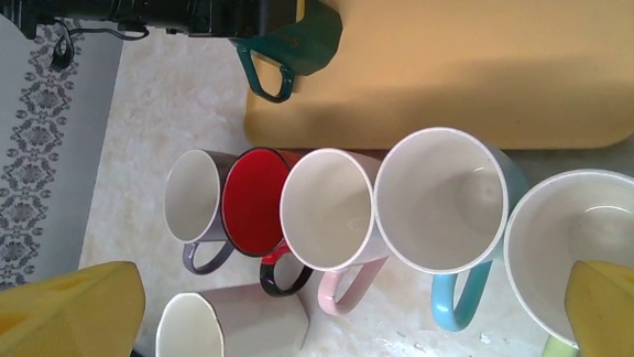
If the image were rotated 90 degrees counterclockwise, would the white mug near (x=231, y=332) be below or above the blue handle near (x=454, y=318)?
Below
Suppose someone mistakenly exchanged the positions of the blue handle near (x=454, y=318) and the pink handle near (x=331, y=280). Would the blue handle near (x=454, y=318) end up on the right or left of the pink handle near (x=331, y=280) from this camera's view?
Left
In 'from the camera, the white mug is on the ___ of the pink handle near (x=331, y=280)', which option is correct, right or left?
Left
